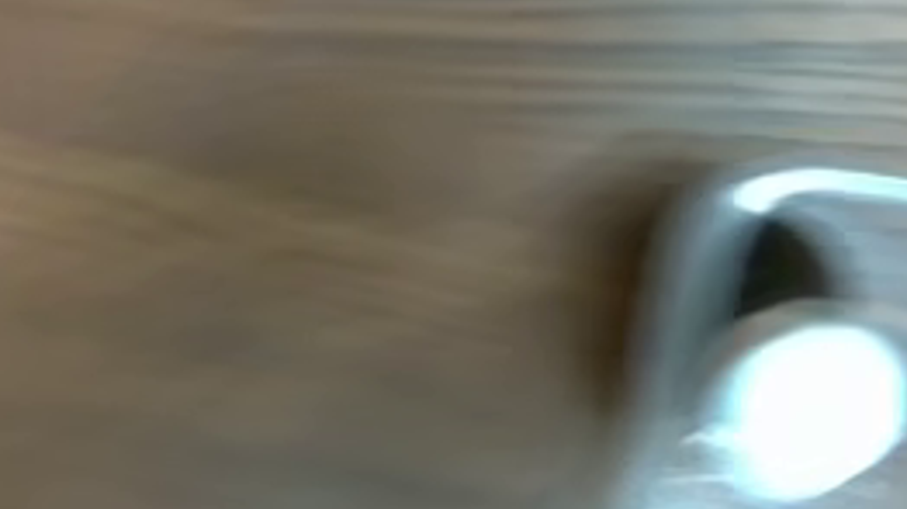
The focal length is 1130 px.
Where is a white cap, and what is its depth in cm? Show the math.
Pixel: (808, 406)
Edge pixels: (754, 495), (860, 325)
Span in pixels = √((860 - 754)² + (495 - 325)²) = 200 px
True span ≈ 3.4 cm
Depth = focal length × true span / span in pixels = 1130 × 3.4 / 200 = 19.2 cm
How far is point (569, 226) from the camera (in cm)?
30.2
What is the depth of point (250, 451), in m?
0.318
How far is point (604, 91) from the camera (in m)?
0.294
